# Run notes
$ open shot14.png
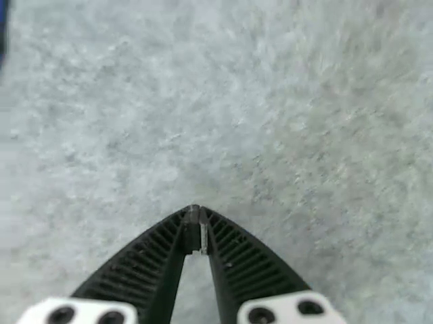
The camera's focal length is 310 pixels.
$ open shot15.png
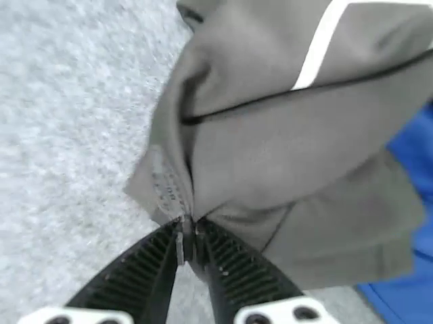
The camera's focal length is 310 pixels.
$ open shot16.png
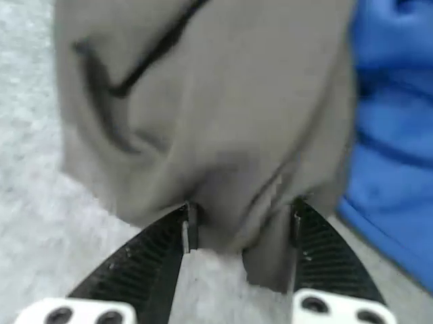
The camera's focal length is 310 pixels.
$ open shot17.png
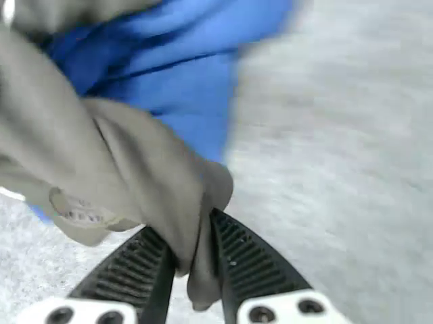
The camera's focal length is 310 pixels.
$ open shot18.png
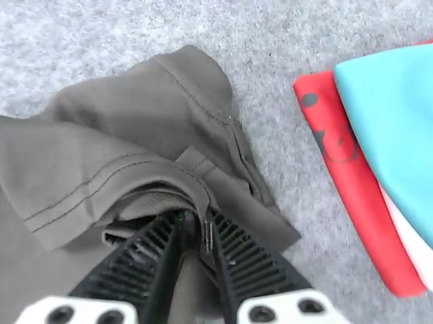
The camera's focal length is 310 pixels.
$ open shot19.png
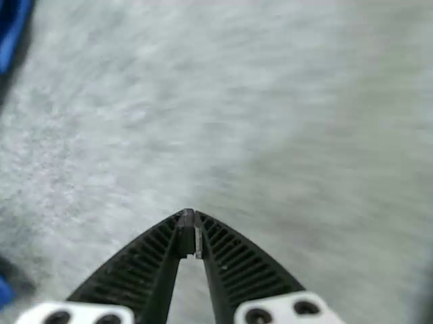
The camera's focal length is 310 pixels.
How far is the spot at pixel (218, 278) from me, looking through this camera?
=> 3.4 inches
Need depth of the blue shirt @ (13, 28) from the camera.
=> 4.4 inches
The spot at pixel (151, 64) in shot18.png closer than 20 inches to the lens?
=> yes
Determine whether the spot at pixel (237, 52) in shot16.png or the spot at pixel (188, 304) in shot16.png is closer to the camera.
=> the spot at pixel (237, 52) in shot16.png
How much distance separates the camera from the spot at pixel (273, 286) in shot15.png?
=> 3.3 inches
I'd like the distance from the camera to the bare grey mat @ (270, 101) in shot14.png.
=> 5.0 inches
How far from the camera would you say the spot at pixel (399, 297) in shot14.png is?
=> 5.8 inches
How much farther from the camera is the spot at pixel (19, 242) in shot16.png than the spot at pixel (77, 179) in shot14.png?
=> 1.1 inches
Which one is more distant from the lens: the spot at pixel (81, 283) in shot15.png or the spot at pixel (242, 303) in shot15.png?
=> the spot at pixel (81, 283) in shot15.png
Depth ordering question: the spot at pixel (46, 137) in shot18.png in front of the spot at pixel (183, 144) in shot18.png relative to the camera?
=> yes
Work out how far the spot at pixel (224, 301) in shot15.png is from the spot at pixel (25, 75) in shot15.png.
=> 6.3 inches
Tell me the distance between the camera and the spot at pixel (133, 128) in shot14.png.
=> 4.8 inches
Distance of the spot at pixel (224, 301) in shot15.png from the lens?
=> 3.2 inches
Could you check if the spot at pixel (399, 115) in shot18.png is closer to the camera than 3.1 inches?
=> no
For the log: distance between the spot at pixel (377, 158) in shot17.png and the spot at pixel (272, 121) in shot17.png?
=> 3.2 inches
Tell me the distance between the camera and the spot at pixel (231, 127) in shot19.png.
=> 5.2 inches
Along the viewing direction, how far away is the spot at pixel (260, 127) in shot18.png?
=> 8.0 inches
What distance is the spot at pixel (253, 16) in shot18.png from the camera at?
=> 8.6 inches
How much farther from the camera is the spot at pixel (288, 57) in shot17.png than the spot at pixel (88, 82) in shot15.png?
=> 1.6 inches
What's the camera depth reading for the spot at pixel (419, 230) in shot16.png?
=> 5.5 inches
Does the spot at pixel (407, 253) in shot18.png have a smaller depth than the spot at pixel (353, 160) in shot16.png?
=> no
